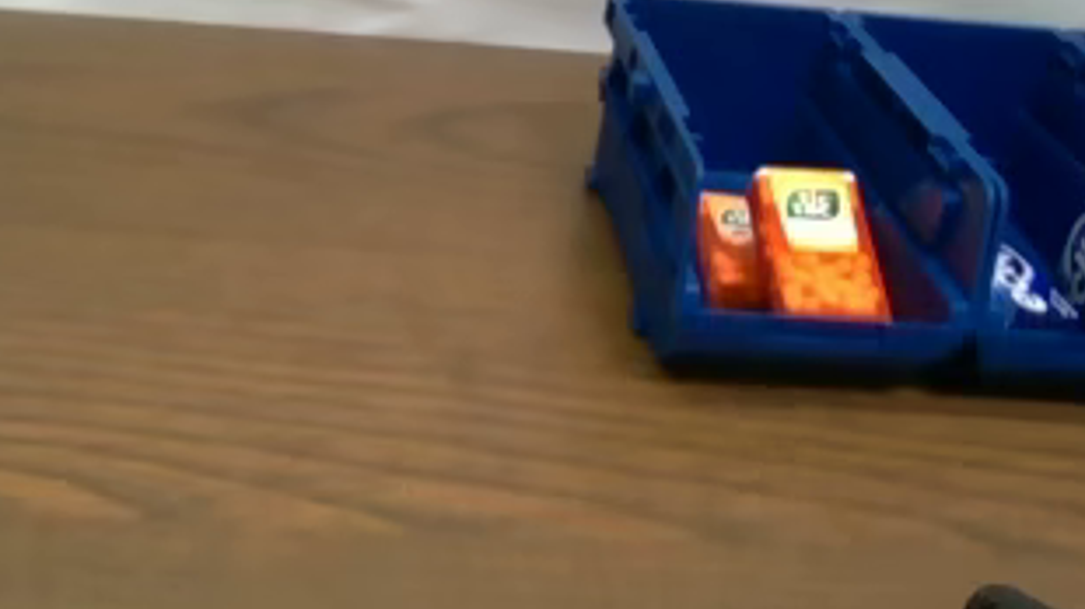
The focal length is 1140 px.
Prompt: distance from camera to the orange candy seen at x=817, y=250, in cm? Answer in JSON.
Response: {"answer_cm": 38.6}

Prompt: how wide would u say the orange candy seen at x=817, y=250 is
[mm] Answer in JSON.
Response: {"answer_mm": 37}

